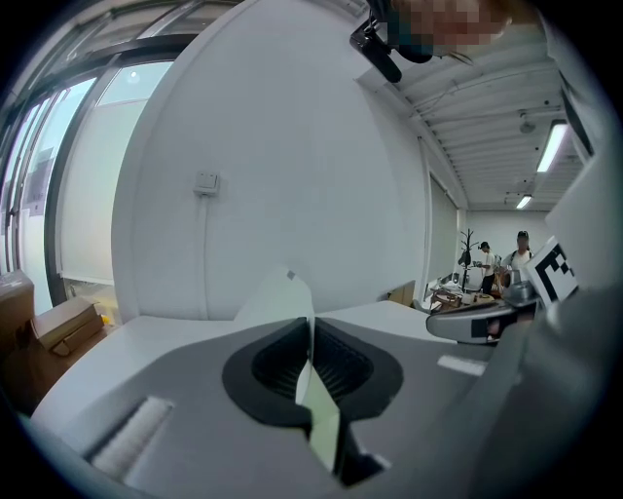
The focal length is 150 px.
Between the spot at (296, 111) and the spot at (248, 115), the nearer to the camera turns out to be the spot at (248, 115).
Judging by eye, the spot at (294, 267) is 63 cm from the camera.
The distance from the spot at (294, 267) to the spot at (211, 250) is 34 cm.
As the crow flies, the spot at (389, 307) to the spot at (296, 111) is 110 cm.
